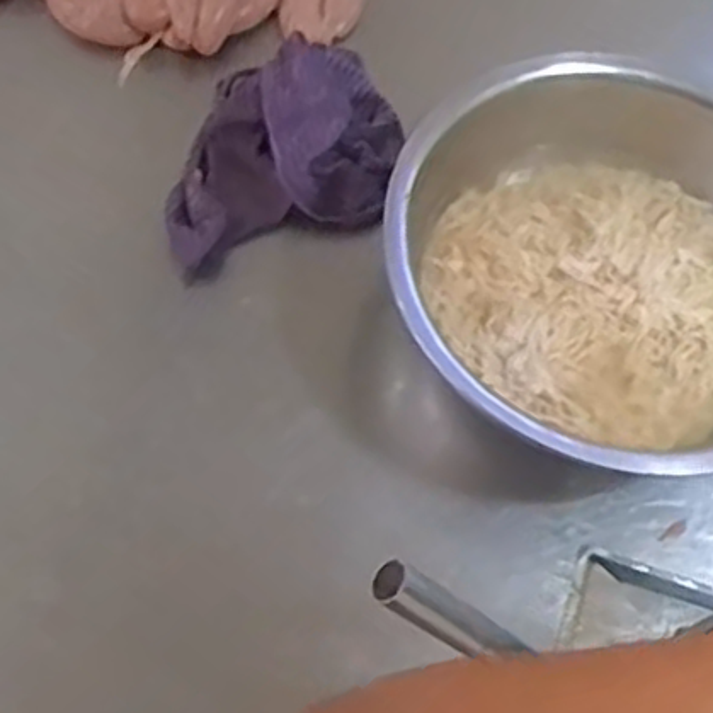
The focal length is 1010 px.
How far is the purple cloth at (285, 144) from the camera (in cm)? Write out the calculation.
Endpoints: (164, 209), (403, 134)
Real span: about 20.5 cm
Span in the image = sqrt((403 - 164)^2 + (209 - 134)^2) = 250 px
Depth = focal length * real span / span in the image = 1010 * 20.5 / 250 = 82.8 cm
